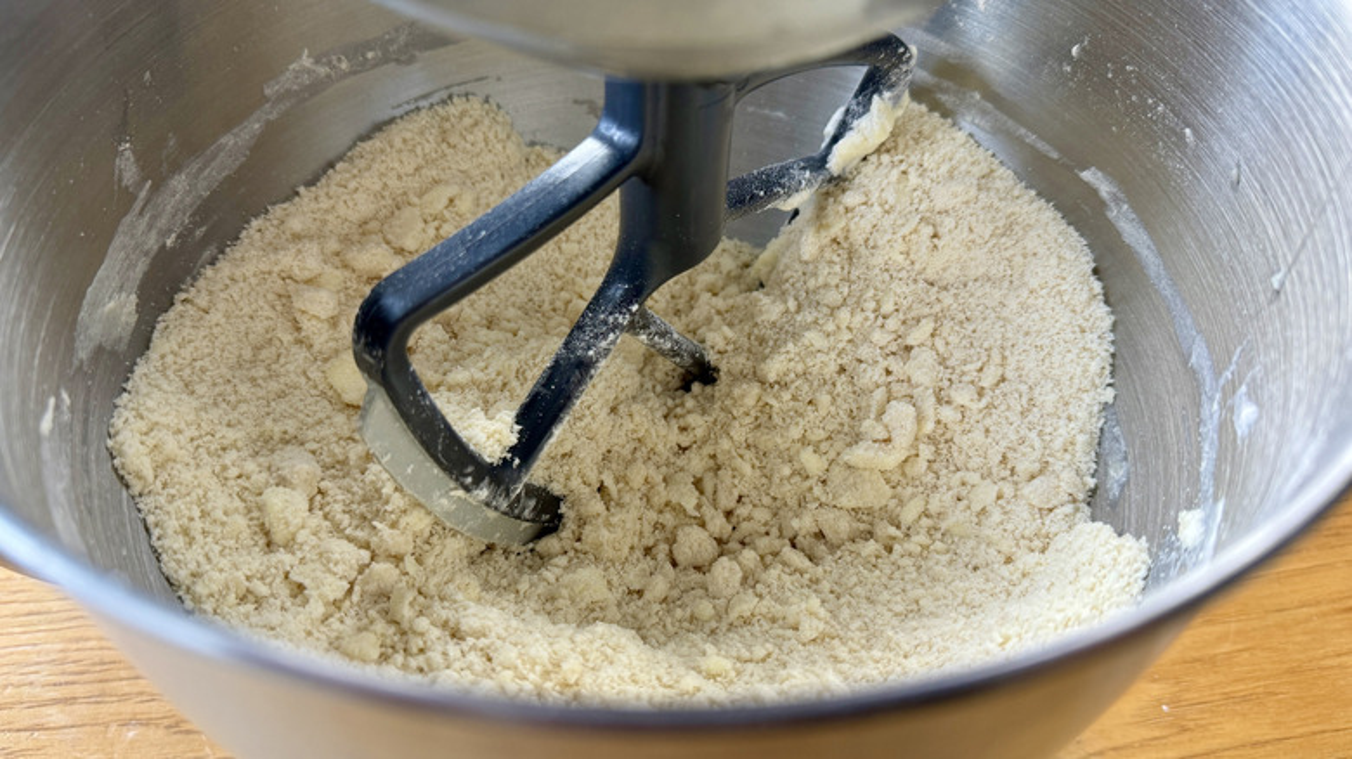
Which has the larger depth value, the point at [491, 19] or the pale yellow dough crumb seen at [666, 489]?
The pale yellow dough crumb seen at [666, 489]
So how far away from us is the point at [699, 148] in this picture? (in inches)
10.3 in
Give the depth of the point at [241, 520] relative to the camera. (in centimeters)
28.8 cm
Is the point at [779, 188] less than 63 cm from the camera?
Yes
